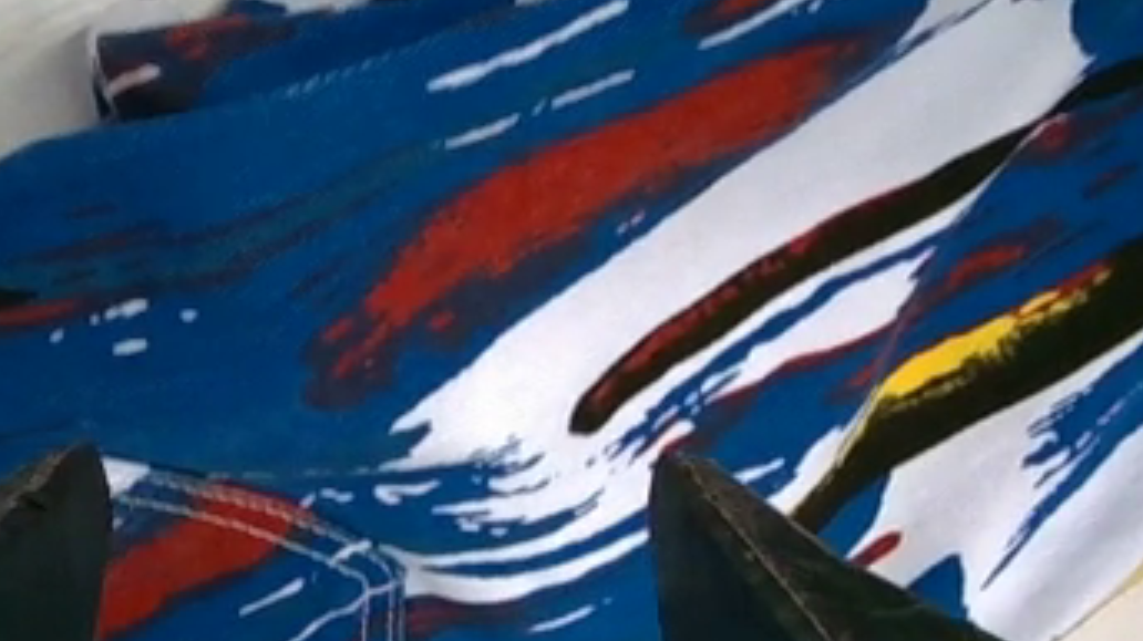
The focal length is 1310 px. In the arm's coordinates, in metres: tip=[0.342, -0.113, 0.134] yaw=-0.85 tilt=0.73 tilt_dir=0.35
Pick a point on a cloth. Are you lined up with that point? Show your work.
Cloth: at (1011, 227)
Spot straight below the gripper: (263, 360)
Error right in the image ~ 0.177 m
Error up in the image ~ 0.009 m
Image right, in the arm's axes = (cos(yaw), sin(yaw)) = (cos(-0.85), sin(-0.85)) = (0.660, -0.751)
Image up, in the arm's axes = (-sin(yaw), cos(yaw)) = (0.751, 0.660)
Move = error right * image right + error up * image up = 0.177 * (0.660, -0.751) + 0.009 * (0.751, 0.660) = (0.124, -0.127) m
Goal = tip + move = (0.342, -0.113) + (0.124, -0.127) = (0.466, -0.240) m
Distance to move = sqrt(0.124**2 + (-0.127)**2) = 0.177 m
Lined up (within 0.02 m)? 0.177 >= 0.02, so no
